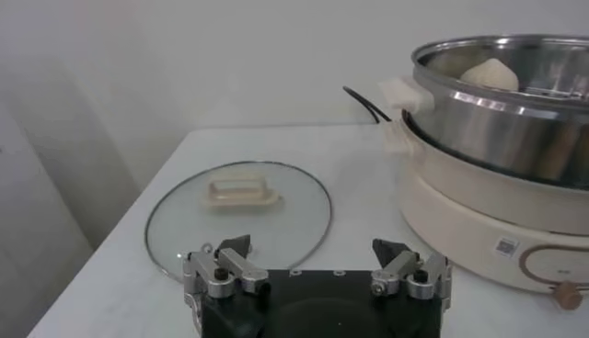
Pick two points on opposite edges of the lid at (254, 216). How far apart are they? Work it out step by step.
Actual span ≈ 27.8 cm
Endpoints: (145, 228), (331, 208)
Span in pixels = √((331 − 145)² + (228 − 208)²) = 187 px
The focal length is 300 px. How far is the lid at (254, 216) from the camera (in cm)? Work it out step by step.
Depth = focal length × actual span / span in pixels = 300 × 27.8 / 187 = 44.6 cm
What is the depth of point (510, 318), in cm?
30.3
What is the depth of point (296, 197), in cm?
48.7
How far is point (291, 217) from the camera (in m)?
0.449
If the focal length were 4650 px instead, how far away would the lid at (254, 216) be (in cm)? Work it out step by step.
Depth = focal length × actual span / span in pixels = 4650 × 27.8 / 187 = 691.3 cm
